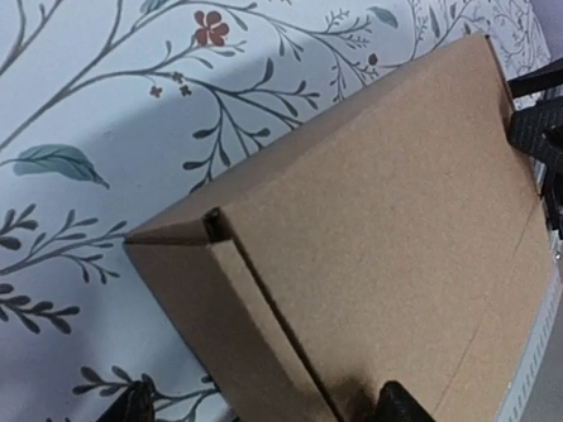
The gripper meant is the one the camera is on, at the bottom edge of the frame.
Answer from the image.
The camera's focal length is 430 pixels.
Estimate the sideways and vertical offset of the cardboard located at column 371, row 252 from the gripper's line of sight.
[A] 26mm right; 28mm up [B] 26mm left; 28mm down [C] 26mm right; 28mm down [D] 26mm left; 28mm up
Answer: A
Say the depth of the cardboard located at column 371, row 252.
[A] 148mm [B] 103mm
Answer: B
